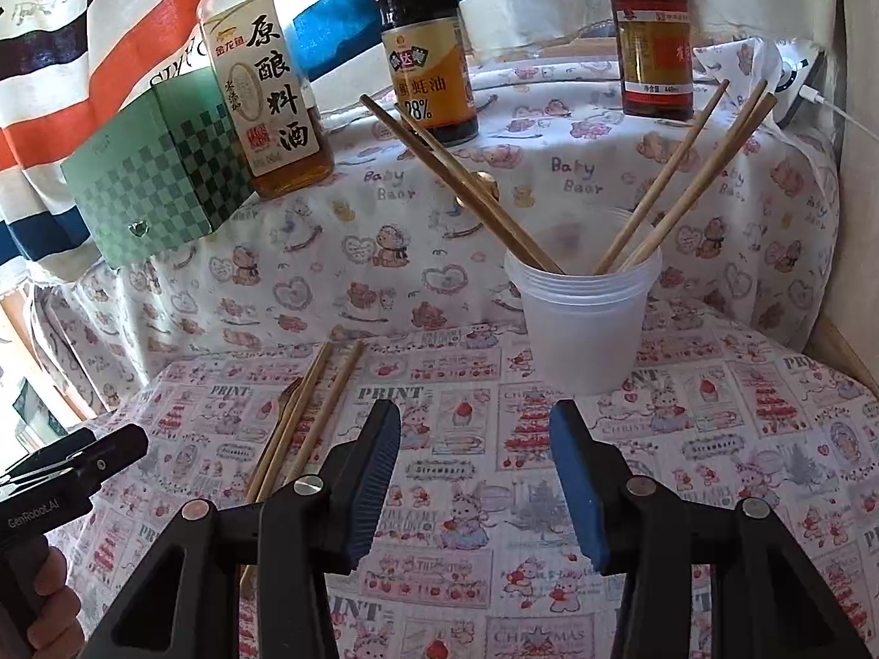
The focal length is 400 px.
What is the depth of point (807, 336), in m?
0.30
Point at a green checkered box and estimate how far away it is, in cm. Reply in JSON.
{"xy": [156, 180], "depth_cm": 22.7}
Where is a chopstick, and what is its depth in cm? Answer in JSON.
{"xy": [668, 172], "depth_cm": 21.9}
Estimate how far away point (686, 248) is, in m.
0.29
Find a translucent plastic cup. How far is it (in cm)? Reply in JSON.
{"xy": [581, 321], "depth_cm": 21.8}
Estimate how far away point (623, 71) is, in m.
0.27
